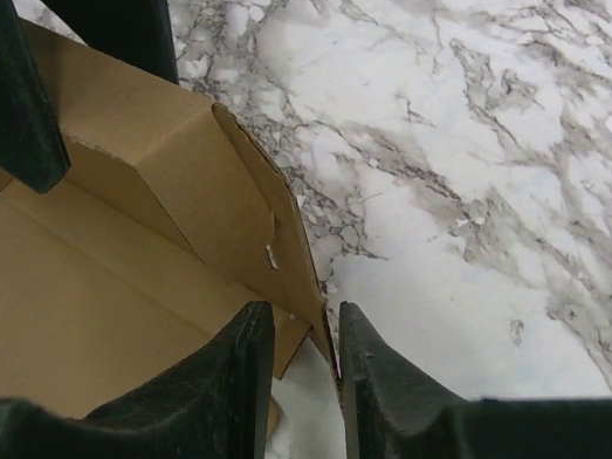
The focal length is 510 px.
Report the depth value at the point at (517, 338). Answer in cm. Digits only.

22.5

Depth of the point at (410, 43) from the viewer (cm)? Digits only.

33.0

Now determine: the point at (117, 225) or the point at (148, 60), which is farther from the camera?

point at (117, 225)

